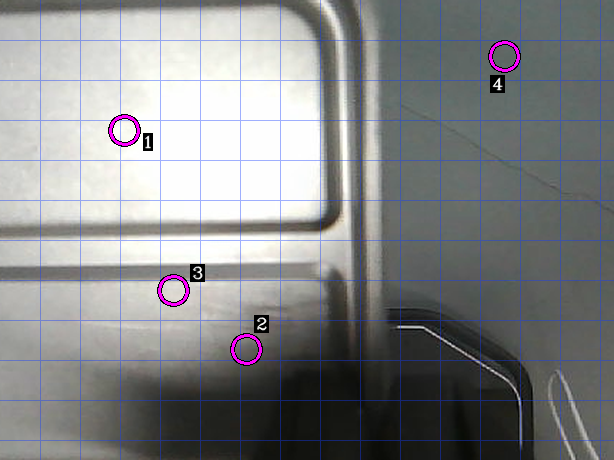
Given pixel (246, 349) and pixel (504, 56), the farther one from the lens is pixel (504, 56).
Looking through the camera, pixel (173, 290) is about 0.13 m away.
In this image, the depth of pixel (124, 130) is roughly 0.12 m.
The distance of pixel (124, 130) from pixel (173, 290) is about 0.03 m.
